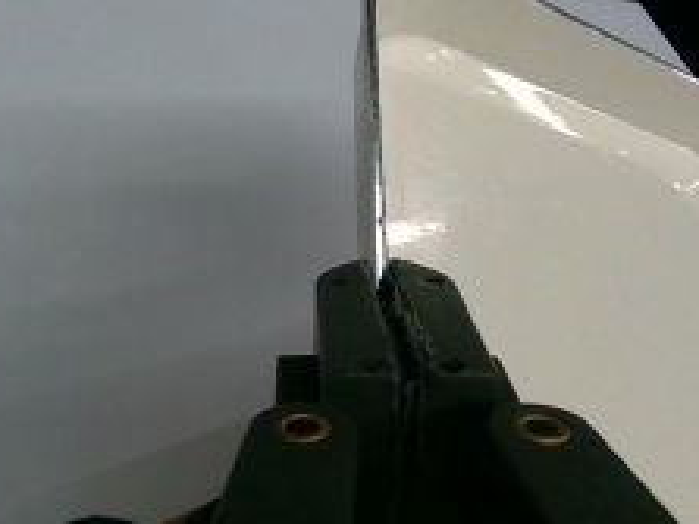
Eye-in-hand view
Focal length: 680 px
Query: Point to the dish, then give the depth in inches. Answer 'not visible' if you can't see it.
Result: (600, 312), 8in
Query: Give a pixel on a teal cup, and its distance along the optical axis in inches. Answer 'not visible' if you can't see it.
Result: not visible
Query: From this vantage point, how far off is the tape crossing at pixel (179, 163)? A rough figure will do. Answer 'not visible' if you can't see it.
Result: not visible
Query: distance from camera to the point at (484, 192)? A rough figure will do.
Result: Seen from the camera, the point at (484, 192) lies at a depth of 8in.
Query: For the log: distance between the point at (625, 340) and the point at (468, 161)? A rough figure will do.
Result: The actual distance between the point at (625, 340) and the point at (468, 161) is close to 3in.
